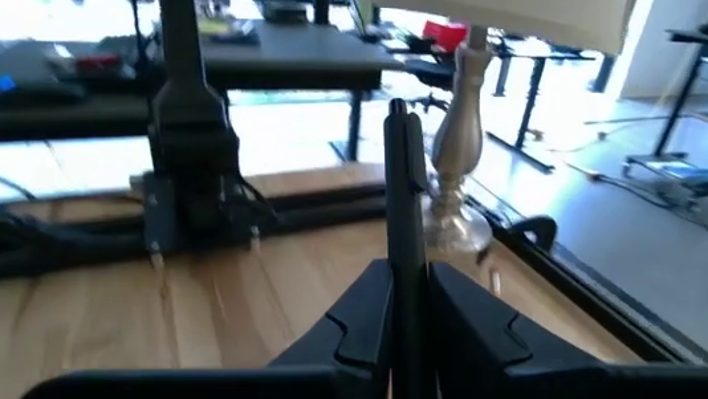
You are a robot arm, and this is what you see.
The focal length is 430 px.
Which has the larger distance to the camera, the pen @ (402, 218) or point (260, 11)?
point (260, 11)
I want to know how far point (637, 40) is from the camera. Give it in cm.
approximately 432.8 centimeters
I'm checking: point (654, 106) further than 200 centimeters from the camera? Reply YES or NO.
YES
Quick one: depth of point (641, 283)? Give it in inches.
approximately 78.4 inches
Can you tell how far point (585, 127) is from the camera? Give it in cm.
approximately 389.2 centimeters
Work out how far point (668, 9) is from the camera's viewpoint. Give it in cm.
approximately 416.1 centimeters
